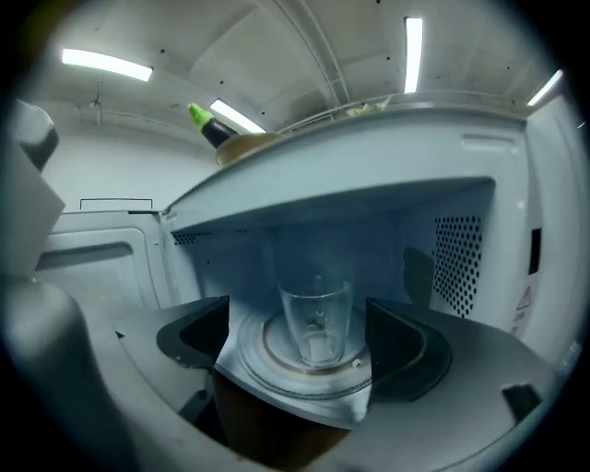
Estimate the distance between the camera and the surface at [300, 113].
Estimated at 248 centimeters.
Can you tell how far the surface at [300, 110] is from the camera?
About 238 centimeters from the camera.
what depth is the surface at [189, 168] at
Close to 239 centimeters.
